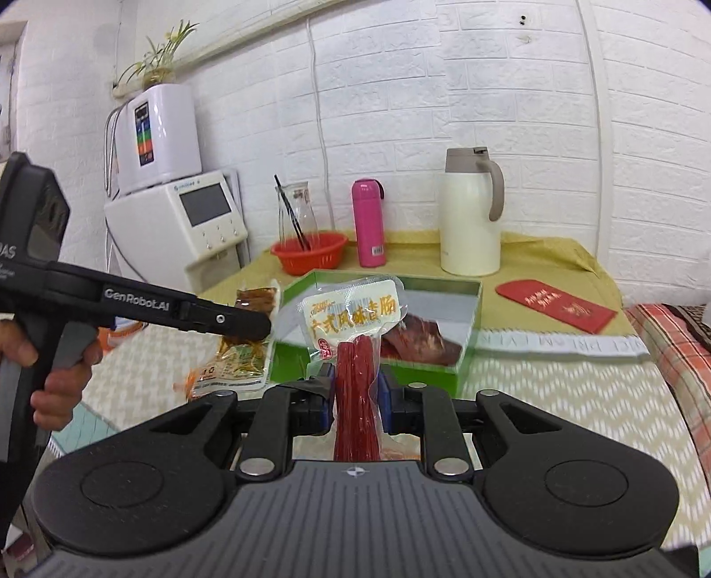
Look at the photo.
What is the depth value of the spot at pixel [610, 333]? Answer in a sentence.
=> The photo places the spot at pixel [610, 333] at a depth of 37.6 centimetres.
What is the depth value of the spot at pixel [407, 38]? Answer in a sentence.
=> The photo places the spot at pixel [407, 38] at a depth of 58.9 centimetres.
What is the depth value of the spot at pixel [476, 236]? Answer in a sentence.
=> The photo places the spot at pixel [476, 236] at a depth of 61.0 centimetres.
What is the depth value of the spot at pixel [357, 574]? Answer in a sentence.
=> The photo places the spot at pixel [357, 574] at a depth of 3.2 centimetres.
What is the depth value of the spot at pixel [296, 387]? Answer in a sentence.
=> The photo places the spot at pixel [296, 387] at a depth of 9.5 centimetres.
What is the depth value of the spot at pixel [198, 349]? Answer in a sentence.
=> The photo places the spot at pixel [198, 349] at a depth of 47.8 centimetres.
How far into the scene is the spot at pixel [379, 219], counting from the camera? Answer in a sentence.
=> The z-distance from the camera to the spot at pixel [379, 219] is 72.3 centimetres.
